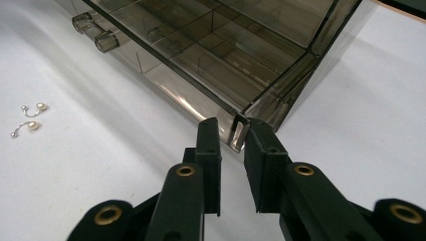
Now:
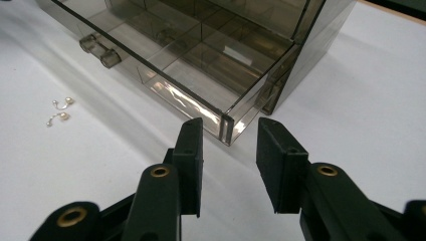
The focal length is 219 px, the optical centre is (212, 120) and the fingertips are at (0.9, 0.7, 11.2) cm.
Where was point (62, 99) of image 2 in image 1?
[33, 104]
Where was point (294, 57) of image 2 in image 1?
[309, 70]
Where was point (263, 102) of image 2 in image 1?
[267, 118]
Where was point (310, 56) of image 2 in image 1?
[325, 66]
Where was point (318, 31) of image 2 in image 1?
[341, 40]
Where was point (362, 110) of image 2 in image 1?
[378, 129]
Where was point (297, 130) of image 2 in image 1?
[305, 151]
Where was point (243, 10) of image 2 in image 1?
[248, 8]
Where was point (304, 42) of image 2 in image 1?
[325, 54]
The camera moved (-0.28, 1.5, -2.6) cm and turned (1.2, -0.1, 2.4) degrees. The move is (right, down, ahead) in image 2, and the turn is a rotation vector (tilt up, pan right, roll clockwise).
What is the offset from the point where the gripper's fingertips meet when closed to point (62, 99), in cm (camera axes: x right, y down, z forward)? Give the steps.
Match in image 1: (33, 104)
Lens distortion: small
Without the rotation = (33, 104) rotated by (-1.2, 0.1, -2.4) degrees = (33, 116)
Disparity in x = 33 - 62 = -29 px
Pixels from centre = 33 - 212 = -179 px
Depth = (focal length * move right - pixels from centre * move ahead) / disparity = (219 * (-0.28) - (-179) * (-2.6)) / (-29) = (-61.32 - 465.4) / (-29) = -526.72 / (-29) = 18.2 cm
Right of the camera = (x - centre x) * depth / focal length = (62 - 212) * 18.2 / 219 = -12.5 cm
Down from the camera = (y - centre y) * depth / focal length = (99 - 120) * 18.2 / 219 = -1.7 cm
From the fingertips = (right, down, depth) - fingertips = (-12.5, -1.7, 18.2) - (0.9, 0.7, 11.2) = (-13.4, -2.4, 7.0) cm
Would closing now pinch that exact spot? no
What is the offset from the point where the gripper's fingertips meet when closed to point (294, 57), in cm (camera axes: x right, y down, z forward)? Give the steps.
Match in image 1: (309, 70)
Lens distortion: small
Without the rotation = (309, 70) rotated by (-1.2, 0.1, -2.4) degrees = (307, 71)
Disparity in y = 71 - 57 = 14 px
Pixels from centre = 71 - 120 = -49 px
Depth = (focal length * move down - pixels from centre * move ahead) / disparity = (219 * 1.5 - (-49) * (-2.6)) / 14 = (328.5 - 127.4) / 14 = 201.1 / 14 = 14.4 cm
Right of the camera = (x - centre x) * depth / focal length = (294 - 212) * 14.4 / 219 = 5.4 cm
Down from the camera = (y - centre y) * depth / focal length = (57 - 120) * 14.4 / 219 = -4.1 cm
From the fingertips = (right, down, depth) - fingertips = (5.4, -4.1, 14.4) - (0.9, 0.7, 11.2) = (4.5, -4.8, 3.2) cm
Would closing now pinch that exact spot? no
